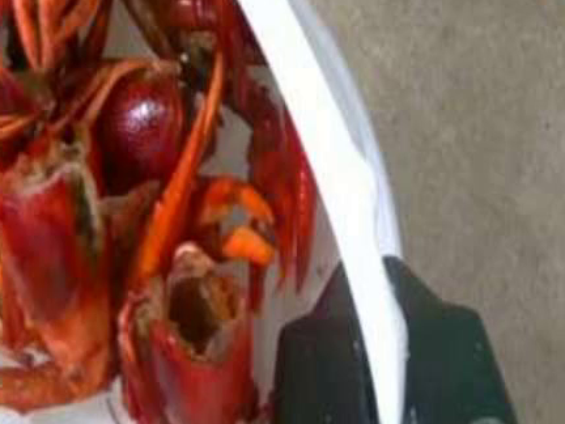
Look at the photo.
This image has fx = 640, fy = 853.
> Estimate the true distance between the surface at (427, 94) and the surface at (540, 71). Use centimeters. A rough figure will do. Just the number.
12
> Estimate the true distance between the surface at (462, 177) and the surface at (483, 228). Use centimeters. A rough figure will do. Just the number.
5
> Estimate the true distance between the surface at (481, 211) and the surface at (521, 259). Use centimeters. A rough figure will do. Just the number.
6
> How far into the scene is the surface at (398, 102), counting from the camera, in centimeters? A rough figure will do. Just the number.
73
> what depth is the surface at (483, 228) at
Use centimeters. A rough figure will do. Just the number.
70
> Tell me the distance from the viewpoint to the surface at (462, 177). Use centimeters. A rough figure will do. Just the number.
71
